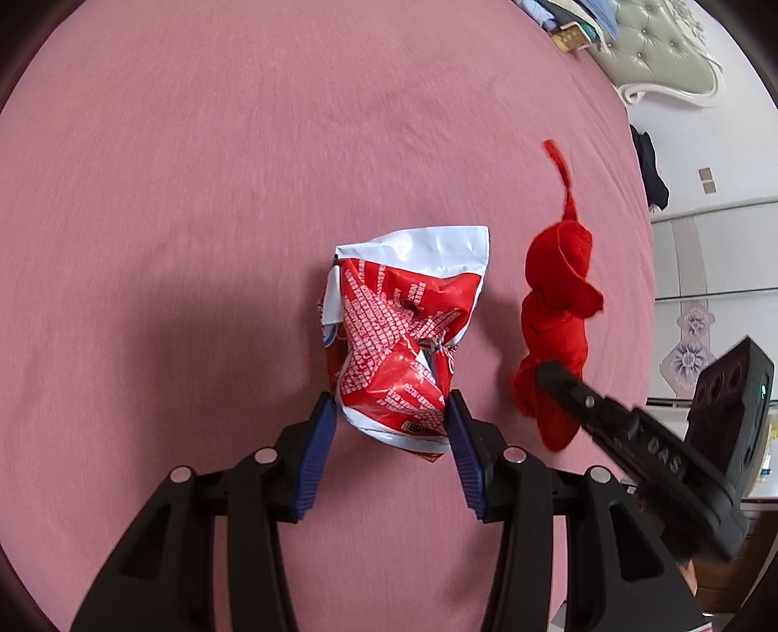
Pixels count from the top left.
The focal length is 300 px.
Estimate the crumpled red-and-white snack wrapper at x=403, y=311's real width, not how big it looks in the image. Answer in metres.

That'd be about 0.052 metres.

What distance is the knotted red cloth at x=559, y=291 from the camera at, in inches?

I'd say 4.8 inches.

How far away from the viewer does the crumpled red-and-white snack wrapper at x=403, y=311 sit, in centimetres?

Around 10.4 centimetres.

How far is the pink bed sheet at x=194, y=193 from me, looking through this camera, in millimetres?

97 millimetres, roughly.

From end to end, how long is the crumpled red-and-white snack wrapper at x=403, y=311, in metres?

Roughly 0.077 metres.

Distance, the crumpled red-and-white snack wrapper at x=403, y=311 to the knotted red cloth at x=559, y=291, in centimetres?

Around 7.8 centimetres.

